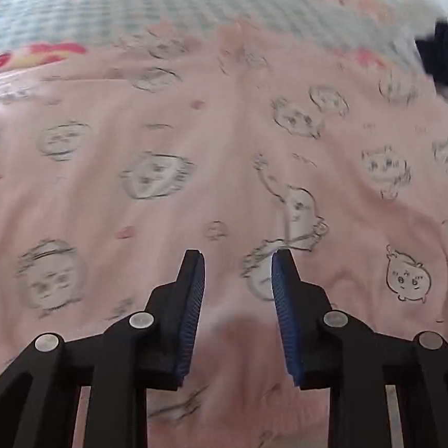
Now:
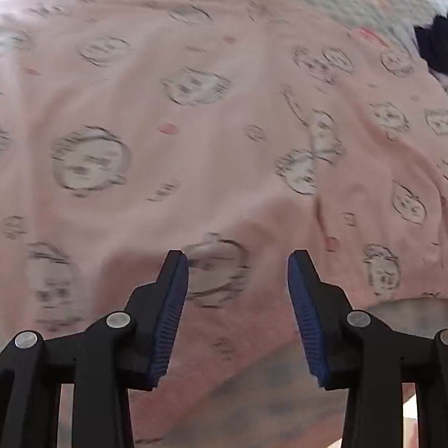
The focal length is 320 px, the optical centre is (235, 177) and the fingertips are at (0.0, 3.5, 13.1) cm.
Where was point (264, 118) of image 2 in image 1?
[228, 207]
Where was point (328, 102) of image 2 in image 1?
[307, 170]
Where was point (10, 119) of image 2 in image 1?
out of view
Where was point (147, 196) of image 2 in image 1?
[104, 315]
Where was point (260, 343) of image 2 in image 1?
out of view
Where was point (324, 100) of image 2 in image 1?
[303, 169]
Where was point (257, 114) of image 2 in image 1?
[220, 203]
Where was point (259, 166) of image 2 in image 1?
[220, 272]
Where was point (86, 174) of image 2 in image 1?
[47, 291]
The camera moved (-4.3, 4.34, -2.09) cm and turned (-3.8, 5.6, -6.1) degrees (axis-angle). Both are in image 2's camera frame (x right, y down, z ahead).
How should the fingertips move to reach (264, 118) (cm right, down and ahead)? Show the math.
Same point in image 1: (228, 207)
Lens distortion: small
Without the rotation = (228, 207) rotated by (3.8, -5.6, 6.1) degrees = (195, 183)
Parallax in x = 195 - 264 = -69 px
Pixels from centre = 195 - 235 = -40 px
Depth = (focal length · move right - pixels from centre · move ahead) / parallax = (320 · (-4.3) - (-40) · (-2.09)) / (-69) = (-1376 - 83.6) / (-69) = -1459.6 / (-69) = 21.2 cm
Right of the camera = (x - centre x) · depth / focal length = (264 - 235) · 21.2 / 320 = 1.9 cm
Down from the camera = (y - centre y) · depth / focal length = (118 - 177) · 21.2 / 320 = -3.9 cm
From the fingertips = (right, down, depth) - fingertips = (1.9, -3.9, 21.2) - (0.0, 3.5, 13.1) = (1.9, -7.4, 8.1) cm
Between the fingers? no
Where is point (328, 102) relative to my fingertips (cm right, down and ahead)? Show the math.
Same point in image 1: (307, 170)
Lens distortion: too large to triangulate
Estimated depth ≈ 24.1 cm
Right of the camera ≈ 7.4 cm
Down from the camera ≈ -6.0 cm
From the fingertips = (right, down, depth) - fingertips = (7.4, -6.0, 24.1) - (0.0, 3.5, 13.1) = (7.4, -9.5, 11.0) cm
Between the fingers? no
